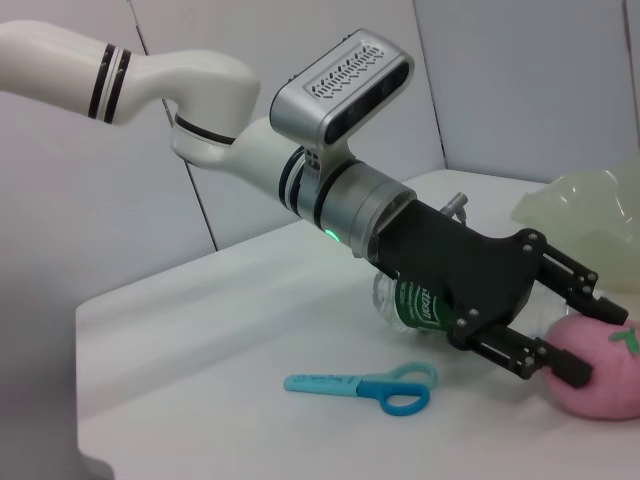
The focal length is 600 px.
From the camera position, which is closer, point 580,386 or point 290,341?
point 580,386

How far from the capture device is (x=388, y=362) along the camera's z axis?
477 millimetres

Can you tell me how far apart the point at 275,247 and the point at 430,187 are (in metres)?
0.26

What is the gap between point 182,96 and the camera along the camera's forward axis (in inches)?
18.30

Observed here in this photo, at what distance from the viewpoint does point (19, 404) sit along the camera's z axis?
2.804 feet

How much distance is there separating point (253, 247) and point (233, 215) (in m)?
0.07

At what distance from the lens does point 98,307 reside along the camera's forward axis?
2.637ft

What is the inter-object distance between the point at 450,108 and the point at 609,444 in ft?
2.28

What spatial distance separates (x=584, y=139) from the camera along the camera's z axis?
0.71m

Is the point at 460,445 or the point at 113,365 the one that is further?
the point at 113,365

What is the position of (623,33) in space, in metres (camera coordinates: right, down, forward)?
(0.295, -0.207, 0.608)

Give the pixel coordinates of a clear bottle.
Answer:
(415,300)

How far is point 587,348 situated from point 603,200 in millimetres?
305

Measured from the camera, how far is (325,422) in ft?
1.39

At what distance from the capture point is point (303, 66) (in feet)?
2.96

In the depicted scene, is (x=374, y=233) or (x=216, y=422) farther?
(x=216, y=422)

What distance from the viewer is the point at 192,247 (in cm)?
90.5

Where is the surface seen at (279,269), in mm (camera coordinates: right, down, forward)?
(-59, 35, 754)
